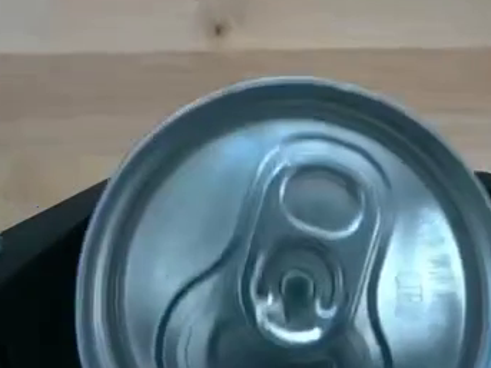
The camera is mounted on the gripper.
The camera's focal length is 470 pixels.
please estimate depth for the can @ x=294, y=255 7.1 cm
How far is the can @ x=294, y=255 displaced sideways from the gripper fingers? 0.6 cm left
